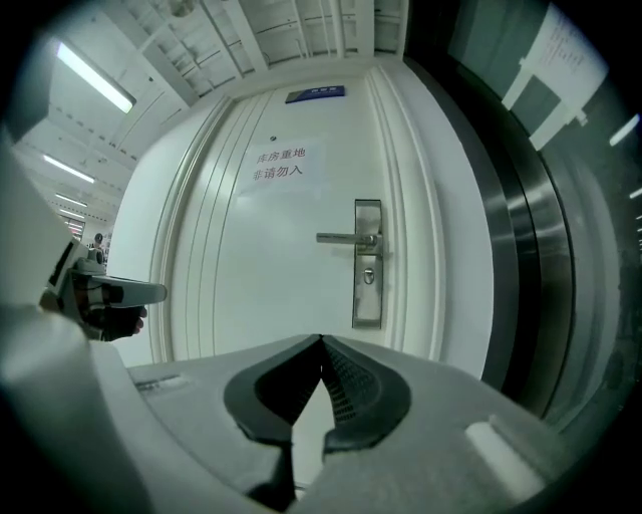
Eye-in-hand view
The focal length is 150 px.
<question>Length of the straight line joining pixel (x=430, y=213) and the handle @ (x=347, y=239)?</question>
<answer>Around 20.2 centimetres.</answer>
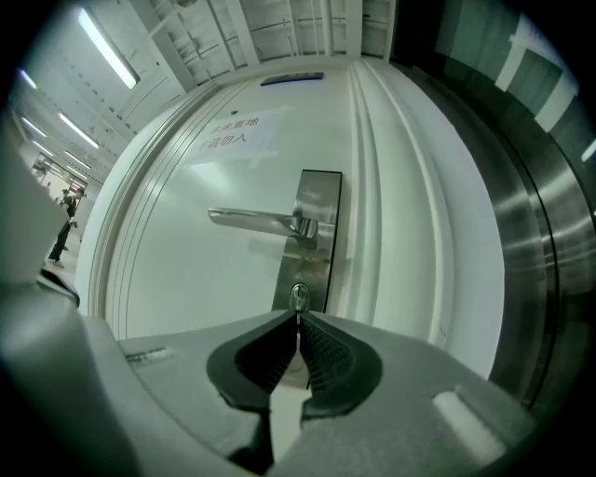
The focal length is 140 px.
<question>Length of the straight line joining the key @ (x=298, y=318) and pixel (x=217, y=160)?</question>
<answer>Around 36.0 centimetres.</answer>
